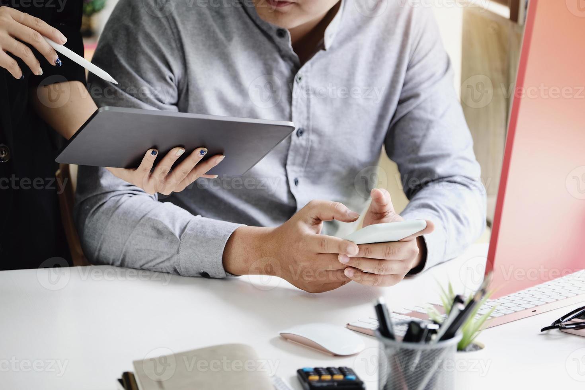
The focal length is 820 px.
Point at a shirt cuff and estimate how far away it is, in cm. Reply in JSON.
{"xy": [205, 248], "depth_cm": 113.5}
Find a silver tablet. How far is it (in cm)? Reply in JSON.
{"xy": [169, 133], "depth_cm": 105.7}
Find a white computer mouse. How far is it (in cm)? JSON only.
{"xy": [325, 338], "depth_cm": 90.9}
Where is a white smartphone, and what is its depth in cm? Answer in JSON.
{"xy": [387, 231], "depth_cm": 98.1}
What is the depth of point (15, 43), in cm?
109.0
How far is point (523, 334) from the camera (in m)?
0.951
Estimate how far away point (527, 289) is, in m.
1.066
